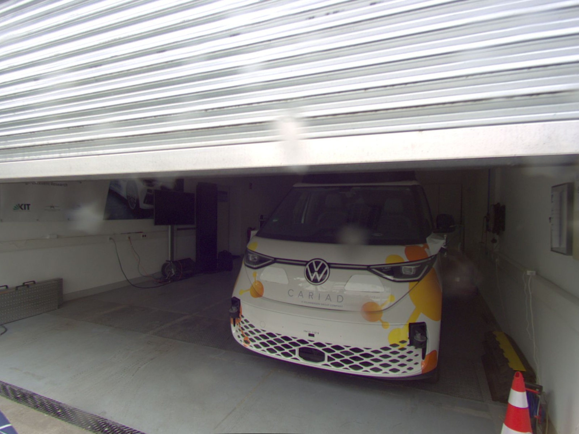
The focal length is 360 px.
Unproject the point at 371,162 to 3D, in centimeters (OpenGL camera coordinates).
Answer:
(33, 21, -150)

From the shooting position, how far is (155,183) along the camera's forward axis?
6.05 ft

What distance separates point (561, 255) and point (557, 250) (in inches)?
4.5

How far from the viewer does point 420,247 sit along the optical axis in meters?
3.01

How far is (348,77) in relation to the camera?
1.45m

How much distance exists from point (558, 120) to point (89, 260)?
21.0 ft

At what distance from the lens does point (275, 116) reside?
1649 mm

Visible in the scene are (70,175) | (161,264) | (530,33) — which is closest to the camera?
(530,33)

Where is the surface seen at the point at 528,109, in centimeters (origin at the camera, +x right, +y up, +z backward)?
(83, 36, -133)

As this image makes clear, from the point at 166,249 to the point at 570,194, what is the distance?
704 centimetres

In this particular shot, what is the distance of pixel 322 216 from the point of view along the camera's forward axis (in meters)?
5.22

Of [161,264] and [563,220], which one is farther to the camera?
[161,264]

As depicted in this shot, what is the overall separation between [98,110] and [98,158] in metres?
0.27

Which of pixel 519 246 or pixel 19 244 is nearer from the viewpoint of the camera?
pixel 519 246

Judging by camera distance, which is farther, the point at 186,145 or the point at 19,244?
the point at 19,244

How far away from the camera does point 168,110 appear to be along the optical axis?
1.88 meters

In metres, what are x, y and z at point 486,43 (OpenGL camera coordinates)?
(0.67, 0.57, -1.28)

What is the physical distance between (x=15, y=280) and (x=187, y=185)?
15.0 ft

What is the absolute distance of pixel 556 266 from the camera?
281 cm

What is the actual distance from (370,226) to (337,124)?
6.77 feet

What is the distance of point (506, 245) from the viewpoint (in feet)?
15.4

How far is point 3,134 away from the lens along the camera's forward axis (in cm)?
236

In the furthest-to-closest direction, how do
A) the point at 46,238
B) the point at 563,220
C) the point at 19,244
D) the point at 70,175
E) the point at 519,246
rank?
1. the point at 46,238
2. the point at 19,244
3. the point at 519,246
4. the point at 563,220
5. the point at 70,175
